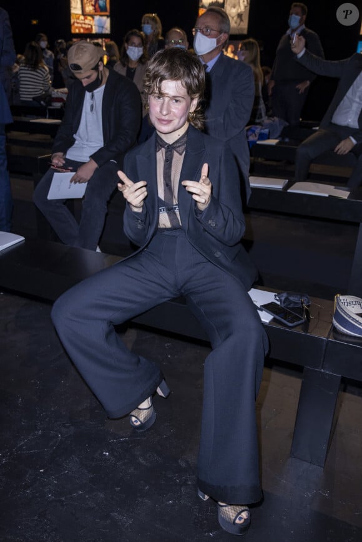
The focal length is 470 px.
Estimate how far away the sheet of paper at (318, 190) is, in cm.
289.3
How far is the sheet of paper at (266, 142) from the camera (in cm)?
446.3
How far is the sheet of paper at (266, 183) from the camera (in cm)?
306.1
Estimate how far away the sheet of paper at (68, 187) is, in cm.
298.0
